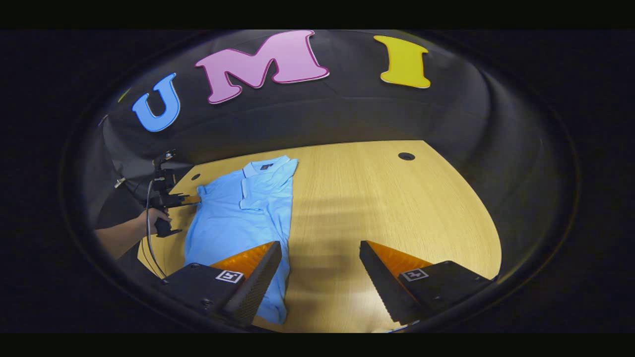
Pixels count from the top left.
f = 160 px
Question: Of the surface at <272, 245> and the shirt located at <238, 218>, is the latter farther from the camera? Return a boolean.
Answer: True

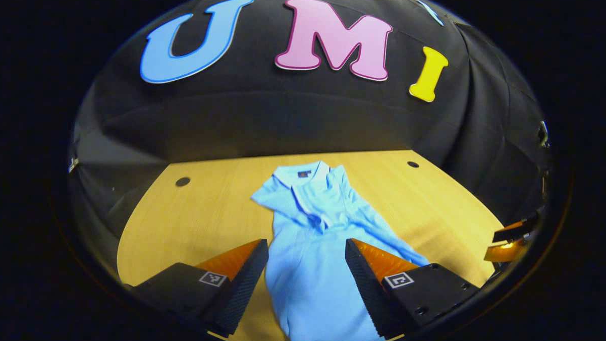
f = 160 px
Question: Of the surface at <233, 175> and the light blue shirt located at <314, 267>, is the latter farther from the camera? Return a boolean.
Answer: False

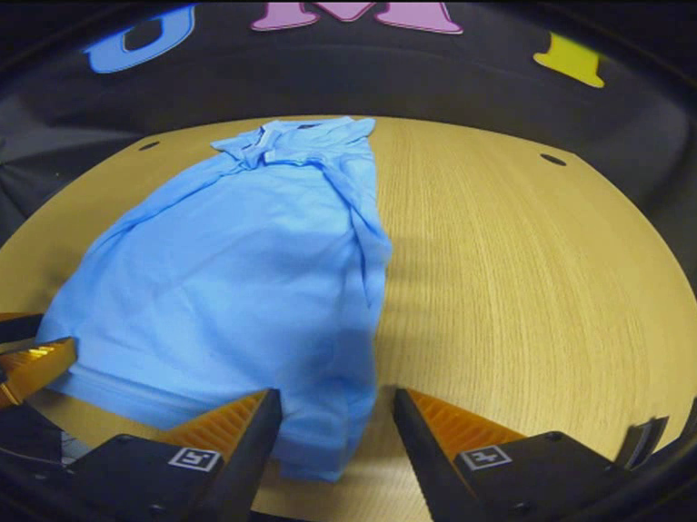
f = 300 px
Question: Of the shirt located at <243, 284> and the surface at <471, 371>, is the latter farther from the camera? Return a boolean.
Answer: False

